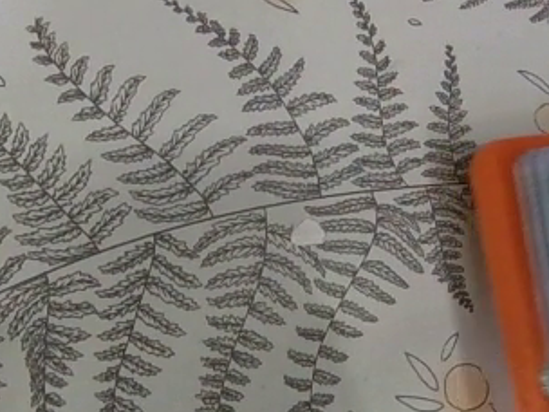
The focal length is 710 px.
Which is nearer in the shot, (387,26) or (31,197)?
(31,197)

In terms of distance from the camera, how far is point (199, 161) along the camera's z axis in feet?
0.499

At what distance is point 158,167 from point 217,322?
0.035 m

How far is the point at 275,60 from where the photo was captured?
0.158 metres

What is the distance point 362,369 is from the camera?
0.515ft

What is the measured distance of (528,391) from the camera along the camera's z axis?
15.8 centimetres

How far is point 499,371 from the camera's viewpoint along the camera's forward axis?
16.5 centimetres

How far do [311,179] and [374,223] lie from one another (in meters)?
0.017

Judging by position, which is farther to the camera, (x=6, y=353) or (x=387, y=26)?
(x=387, y=26)

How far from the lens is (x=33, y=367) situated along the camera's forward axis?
141 millimetres

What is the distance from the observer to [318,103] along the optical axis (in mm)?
160

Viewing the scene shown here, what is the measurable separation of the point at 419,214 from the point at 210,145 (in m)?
0.050

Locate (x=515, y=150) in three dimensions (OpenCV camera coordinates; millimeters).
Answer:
(55, -13, 164)

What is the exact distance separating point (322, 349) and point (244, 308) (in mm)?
19

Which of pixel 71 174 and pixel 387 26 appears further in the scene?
pixel 387 26

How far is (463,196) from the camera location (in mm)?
167

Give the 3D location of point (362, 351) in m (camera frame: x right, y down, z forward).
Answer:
(0.019, 0.031, 0.157)

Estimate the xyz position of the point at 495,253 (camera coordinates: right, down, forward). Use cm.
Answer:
(4.9, 1.0, 16.0)

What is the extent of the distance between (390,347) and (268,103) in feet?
0.196

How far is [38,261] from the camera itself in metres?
0.143
